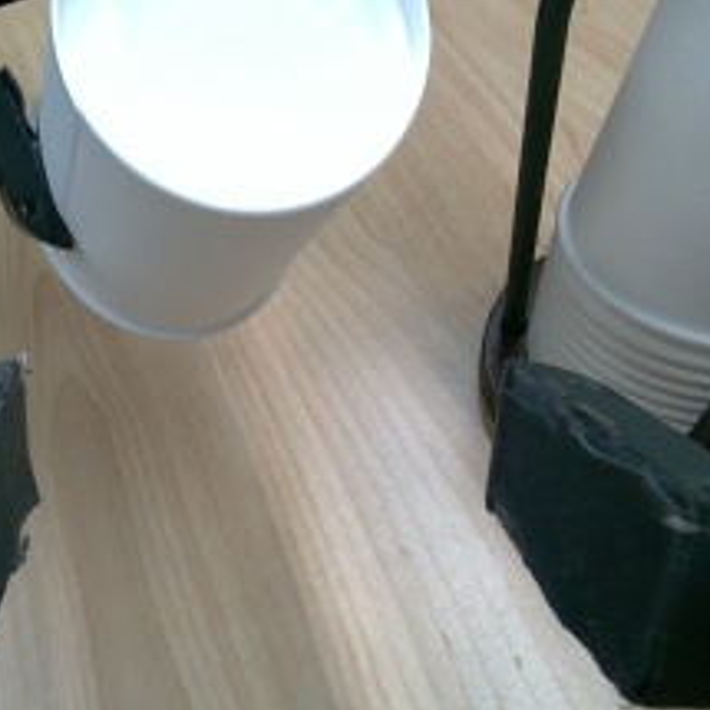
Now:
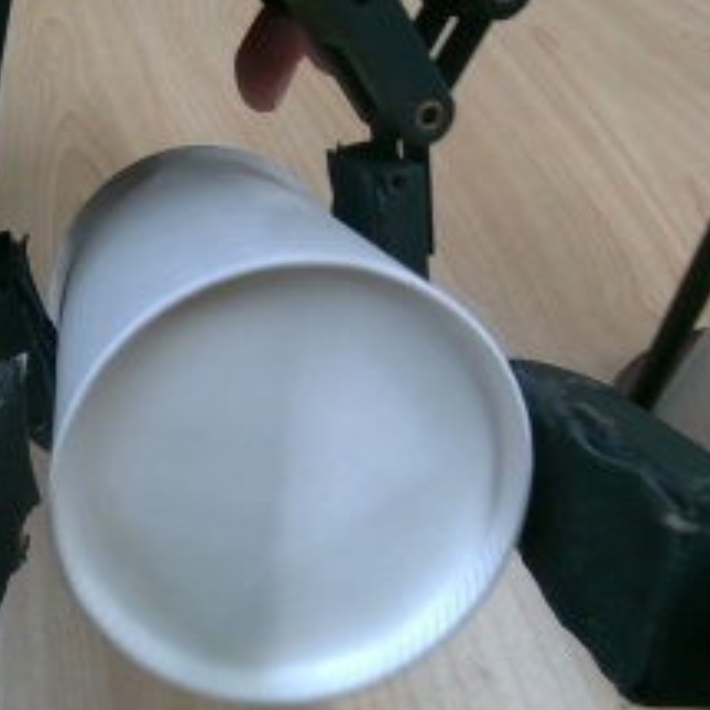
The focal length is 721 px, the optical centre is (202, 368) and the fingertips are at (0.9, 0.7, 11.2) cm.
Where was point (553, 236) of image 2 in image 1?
[447, 184]
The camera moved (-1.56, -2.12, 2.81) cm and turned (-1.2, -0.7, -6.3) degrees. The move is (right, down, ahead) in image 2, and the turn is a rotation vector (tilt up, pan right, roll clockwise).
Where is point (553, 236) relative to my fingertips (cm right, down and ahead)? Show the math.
Same point in image 1: (447, 184)
Lens distortion: small
Corrected for the turn = (447, 184) rotated by (1.2, 0.7, 6.3) degrees = (478, 196)
Shift in x = 478 - 553 = -75 px
Pixels from centre = 478 - 202 = 276 px
Depth = (focal length × move right - pixels from centre × move ahead) / shift = (721 × (-1.56) - 276 × 2.81) / (-75) = (-1124.76 - 775.56) / (-75) = -1900.32 / (-75) = 25.3 cm
Right of the camera = (x - centre x) × depth / focal length = (553 - 202) × 25.3 / 721 = 12.3 cm
Down from the camera = (y - centre y) × depth / focal length = (236 - 368) × 25.3 / 721 = -4.6 cm
From the fingertips = (right, down, depth) - fingertips = (12.3, -4.6, 25.3) - (0.9, 0.7, 11.2) = (11.4, -5.3, 14.1) cm
Between the fingers? no
